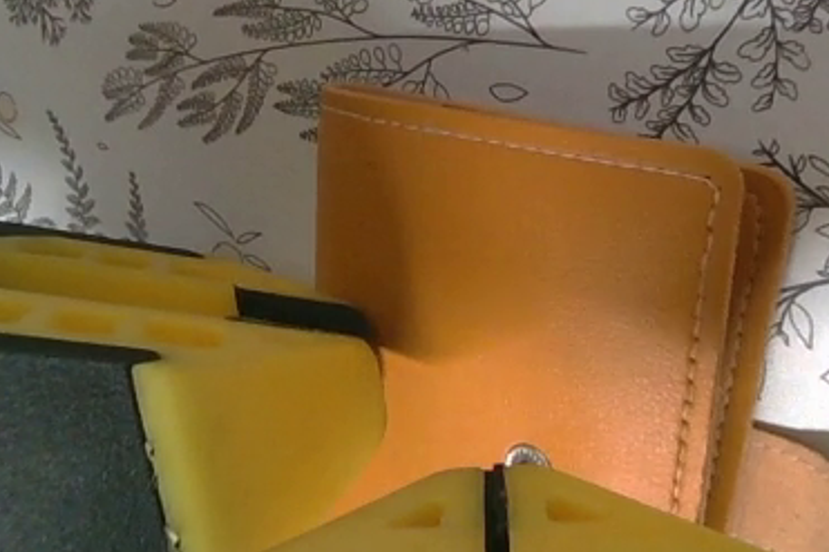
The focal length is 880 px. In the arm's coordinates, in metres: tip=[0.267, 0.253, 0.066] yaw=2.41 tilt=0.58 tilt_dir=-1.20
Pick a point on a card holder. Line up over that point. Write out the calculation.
Card holder: pixel (546, 267)
Going straight down, the gripper lands at: (617, 385)
Offset right in the image ~ -0.011 m
Offset up in the image ~ 0.015 m
Image right, in the arm's axes = (cos(yaw), sin(yaw)) = (cos(2.41), sin(2.41)) = (-0.744, 0.668)
Image up, in the arm's axes = (-sin(yaw), cos(yaw)) = (-0.668, -0.744)
Move = offset right * image right + offset up * image up = -0.011 * (-0.744, 0.668) + 0.015 * (-0.668, -0.744) = (-0.002, -0.019) m
Goal = tip + move = (0.267, 0.253) + (-0.002, -0.019) = (0.265, 0.234) m
Distance to move = sqrt((-0.002)**2 + (-0.019)**2) = 0.019 m
Lined up to begin with (within 0.02 m)? 0.019 < 0.02, so yes
